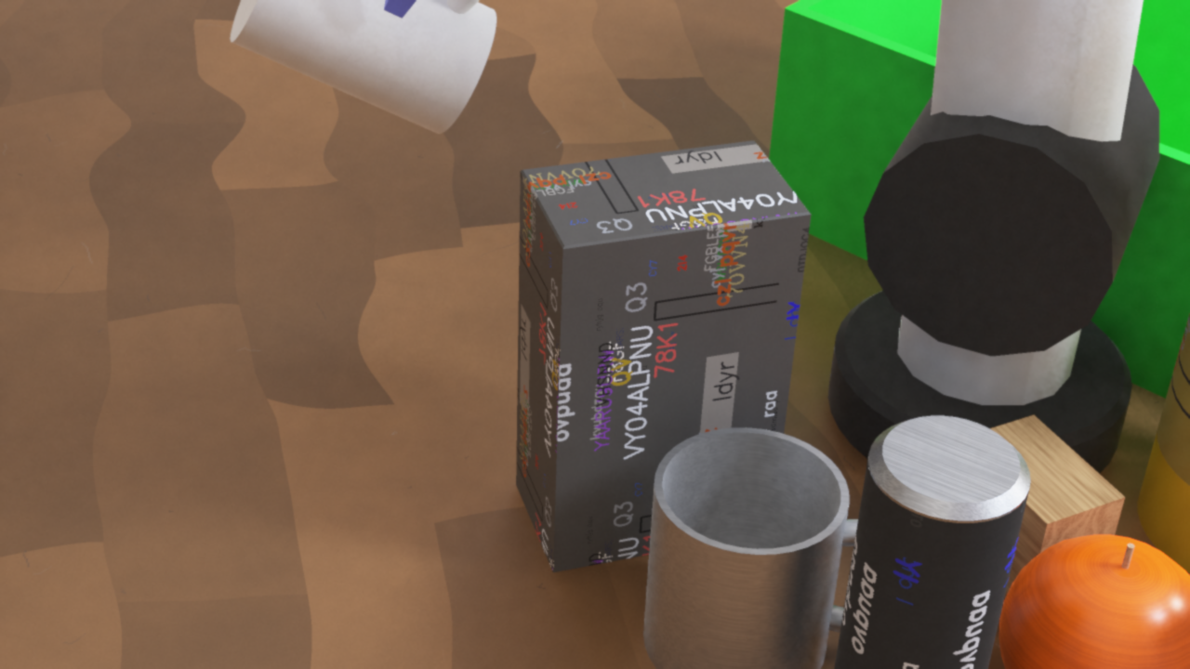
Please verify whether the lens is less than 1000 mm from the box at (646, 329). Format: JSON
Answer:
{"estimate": true}
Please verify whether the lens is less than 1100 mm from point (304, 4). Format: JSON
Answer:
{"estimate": true}
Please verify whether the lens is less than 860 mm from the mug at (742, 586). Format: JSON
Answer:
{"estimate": true}
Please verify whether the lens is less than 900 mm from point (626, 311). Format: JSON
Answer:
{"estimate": true}
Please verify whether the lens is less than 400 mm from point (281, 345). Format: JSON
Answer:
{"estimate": false}
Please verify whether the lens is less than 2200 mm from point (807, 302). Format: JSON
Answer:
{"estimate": true}
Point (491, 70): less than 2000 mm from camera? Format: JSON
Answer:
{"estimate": true}
